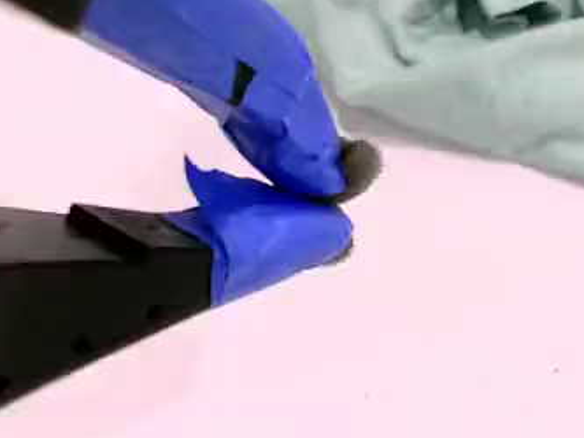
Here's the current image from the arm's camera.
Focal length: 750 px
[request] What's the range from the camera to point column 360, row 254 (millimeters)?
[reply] 210 millimeters.
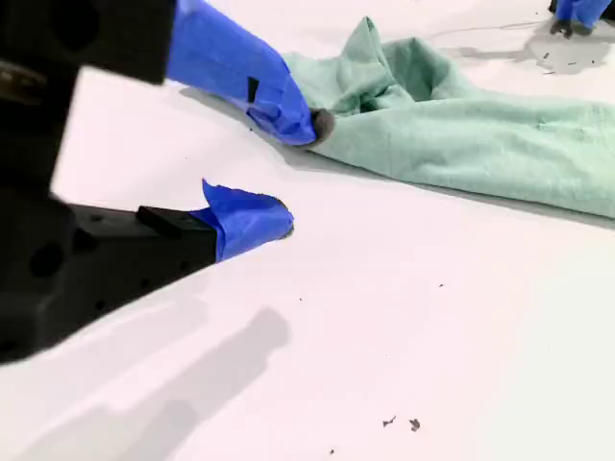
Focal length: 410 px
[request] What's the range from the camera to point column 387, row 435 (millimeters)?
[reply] 109 millimeters.
